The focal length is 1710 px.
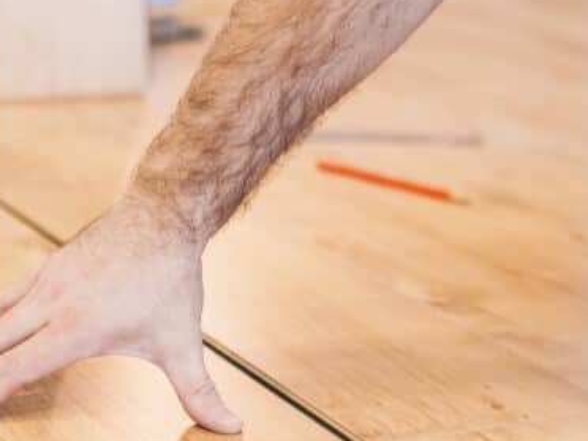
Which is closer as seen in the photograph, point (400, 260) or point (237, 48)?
point (237, 48)

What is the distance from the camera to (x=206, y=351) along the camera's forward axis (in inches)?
57.9

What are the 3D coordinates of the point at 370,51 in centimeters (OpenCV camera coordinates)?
(5, -12, 122)

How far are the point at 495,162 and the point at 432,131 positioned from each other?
18 cm

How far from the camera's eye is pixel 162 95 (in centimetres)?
253

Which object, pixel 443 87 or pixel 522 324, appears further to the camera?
pixel 443 87

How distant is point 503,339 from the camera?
1.52 m

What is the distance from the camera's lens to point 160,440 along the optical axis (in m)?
1.26

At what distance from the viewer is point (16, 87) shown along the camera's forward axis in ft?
8.22

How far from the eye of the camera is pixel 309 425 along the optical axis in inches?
51.1

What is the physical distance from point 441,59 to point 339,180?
87 centimetres

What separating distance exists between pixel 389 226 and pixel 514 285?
0.24 m

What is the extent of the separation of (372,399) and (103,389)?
21 centimetres

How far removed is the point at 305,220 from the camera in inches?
74.1

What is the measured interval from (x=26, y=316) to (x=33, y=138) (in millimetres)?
1066

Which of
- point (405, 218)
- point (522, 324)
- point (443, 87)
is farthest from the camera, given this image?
point (443, 87)

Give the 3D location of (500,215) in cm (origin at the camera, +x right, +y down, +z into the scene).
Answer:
(23, -1, 193)

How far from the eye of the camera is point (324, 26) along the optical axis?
121 cm

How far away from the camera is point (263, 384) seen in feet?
4.56

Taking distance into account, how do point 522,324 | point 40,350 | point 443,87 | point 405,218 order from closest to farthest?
point 40,350
point 522,324
point 405,218
point 443,87

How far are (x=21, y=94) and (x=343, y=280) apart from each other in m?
0.98

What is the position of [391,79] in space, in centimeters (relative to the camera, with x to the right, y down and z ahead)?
(15, -22, 267)

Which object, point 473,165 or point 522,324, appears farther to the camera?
point 473,165
